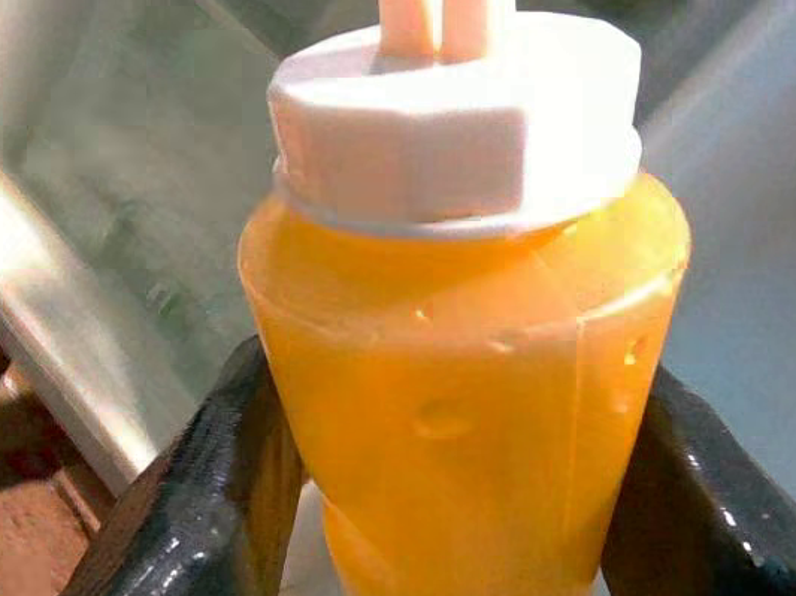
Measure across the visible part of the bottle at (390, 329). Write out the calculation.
Actual span ~ 4.4 cm
Endpoints: (250, 302), (650, 381)
Span in the image = sqrt((650 - 250)**2 + (381 - 302)**2) = 408 px
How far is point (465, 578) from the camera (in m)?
0.071
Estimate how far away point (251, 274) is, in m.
0.066
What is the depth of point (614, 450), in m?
0.066
